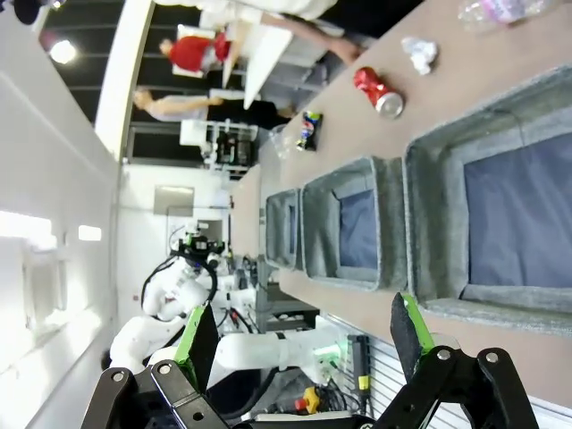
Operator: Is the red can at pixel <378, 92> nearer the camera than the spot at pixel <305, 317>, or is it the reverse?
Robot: the red can at pixel <378, 92>
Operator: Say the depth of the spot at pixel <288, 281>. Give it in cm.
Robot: 109.2 centimetres
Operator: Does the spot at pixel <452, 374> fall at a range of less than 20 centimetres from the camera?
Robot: yep
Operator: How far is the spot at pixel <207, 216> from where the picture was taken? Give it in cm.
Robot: 550.3 centimetres
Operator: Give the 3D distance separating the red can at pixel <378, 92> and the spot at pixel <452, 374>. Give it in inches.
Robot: 21.4 inches
